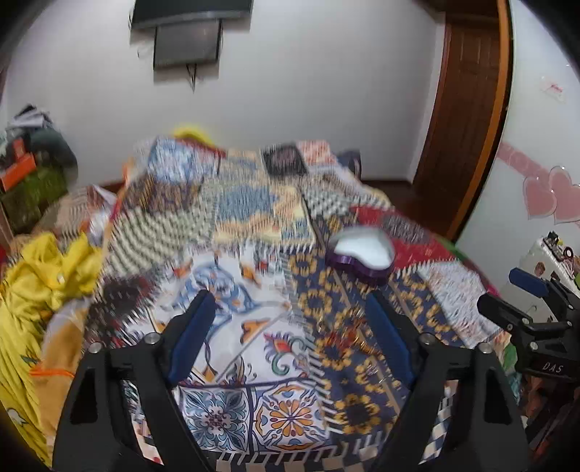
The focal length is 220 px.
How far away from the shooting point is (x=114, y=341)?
0.575ft

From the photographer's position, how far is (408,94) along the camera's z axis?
1476 mm

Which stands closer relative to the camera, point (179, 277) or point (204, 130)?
point (179, 277)

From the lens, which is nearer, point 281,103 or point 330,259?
point 330,259

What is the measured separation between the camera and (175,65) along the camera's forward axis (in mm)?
880

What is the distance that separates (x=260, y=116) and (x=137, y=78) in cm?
88.4

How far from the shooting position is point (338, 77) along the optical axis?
1270 mm

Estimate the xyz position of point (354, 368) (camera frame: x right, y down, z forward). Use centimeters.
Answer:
(6.3, 13.3, 18.5)

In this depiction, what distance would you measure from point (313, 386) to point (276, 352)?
0.045 metres

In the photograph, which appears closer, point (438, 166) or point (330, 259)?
point (330, 259)

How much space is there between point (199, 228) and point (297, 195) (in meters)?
0.204

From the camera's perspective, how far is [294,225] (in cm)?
38.3

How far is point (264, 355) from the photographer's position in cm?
17.3

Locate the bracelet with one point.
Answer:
(353, 336)

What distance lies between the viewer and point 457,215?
40.13 inches

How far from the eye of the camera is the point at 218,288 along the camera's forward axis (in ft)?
0.758

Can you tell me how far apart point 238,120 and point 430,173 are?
176.0 cm

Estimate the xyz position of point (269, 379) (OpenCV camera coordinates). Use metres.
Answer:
(-0.017, 0.122, 0.157)
